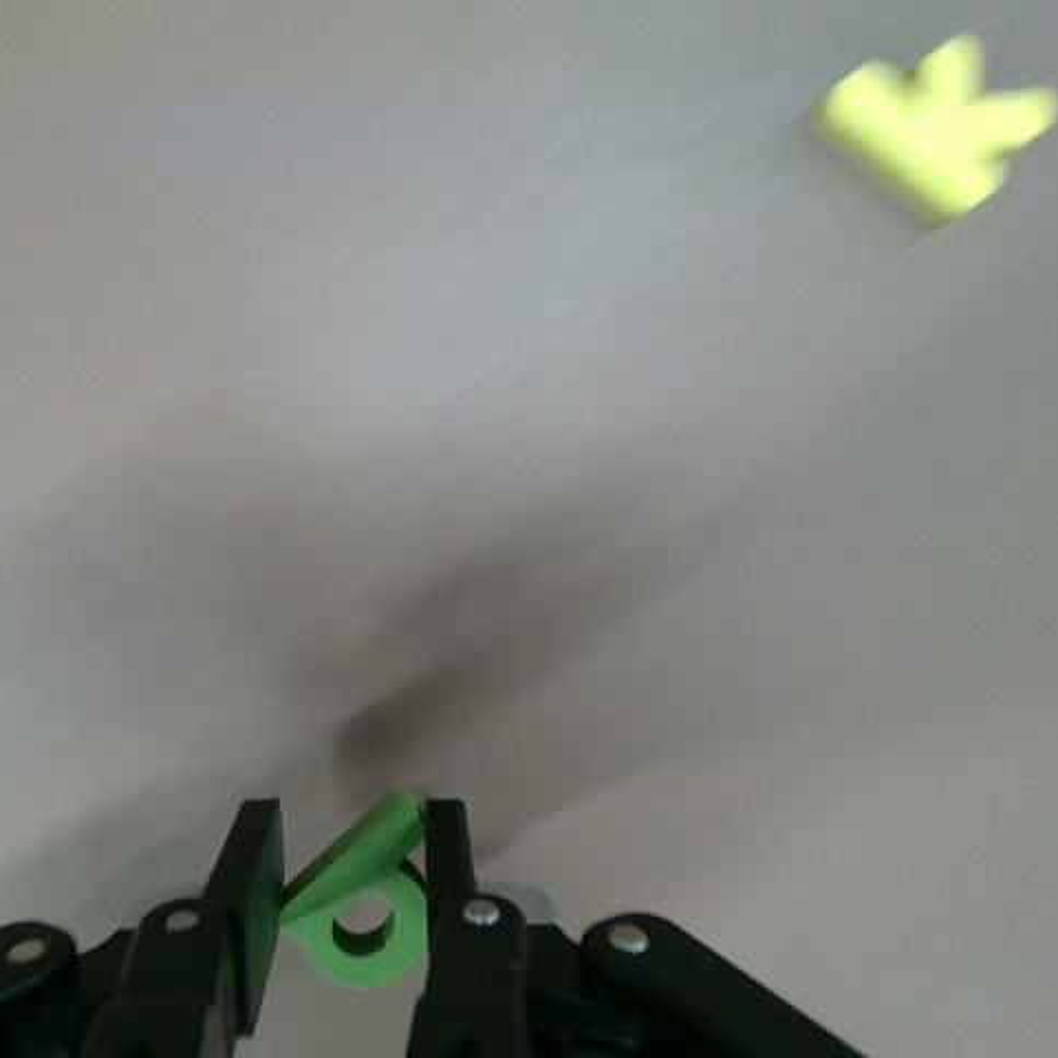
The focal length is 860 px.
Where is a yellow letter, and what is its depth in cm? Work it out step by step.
Position in the image: (935, 131)
Opposite edges: (874, 60), (1005, 171)
Apparent size = sqrt((1005 - 874)**2 + (171 - 60)**2) = 172 px
Real size ~ 3.1 cm
Distance from the camera = focal length * real size / apparent size = 860 * 3.1 / 172 = 15.5 cm
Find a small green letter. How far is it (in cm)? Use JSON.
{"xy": [360, 915], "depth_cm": 16.9}
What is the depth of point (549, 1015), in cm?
10.6
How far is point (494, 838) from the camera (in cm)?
17.4
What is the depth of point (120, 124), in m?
0.161
